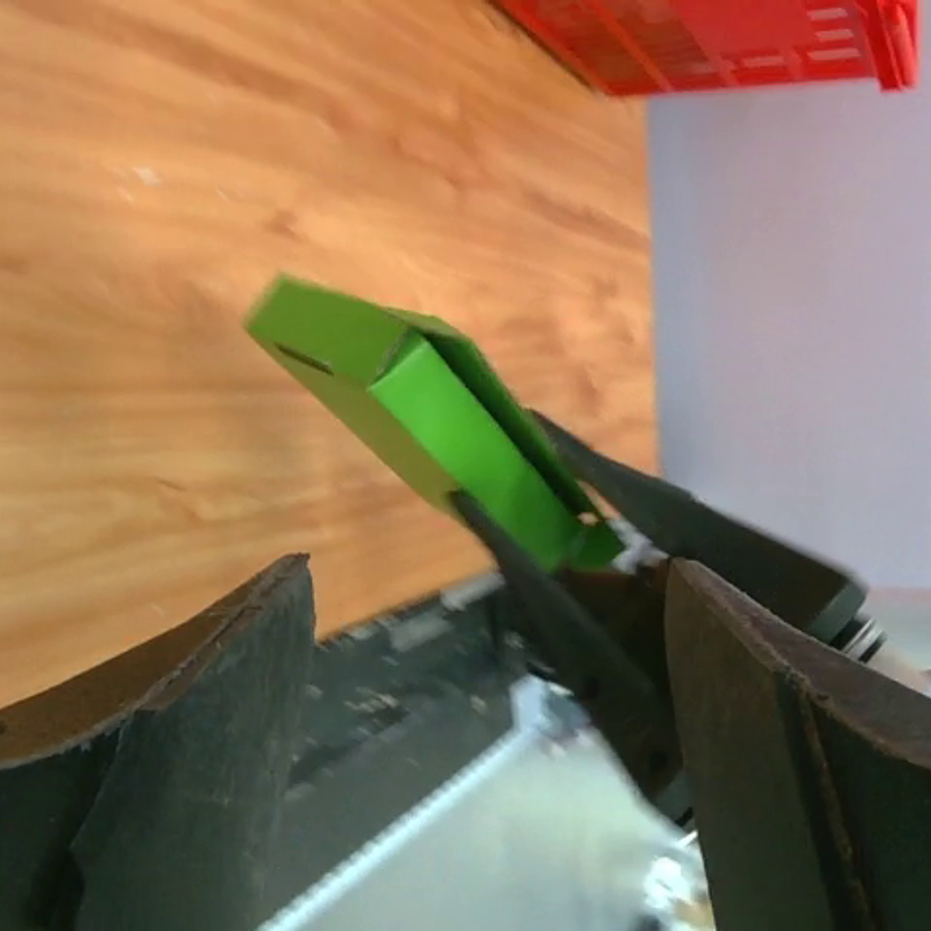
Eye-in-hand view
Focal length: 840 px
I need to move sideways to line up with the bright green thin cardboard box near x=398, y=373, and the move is 27 mm left.
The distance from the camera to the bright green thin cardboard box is 246 mm.
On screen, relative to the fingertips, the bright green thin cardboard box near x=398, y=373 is higher.
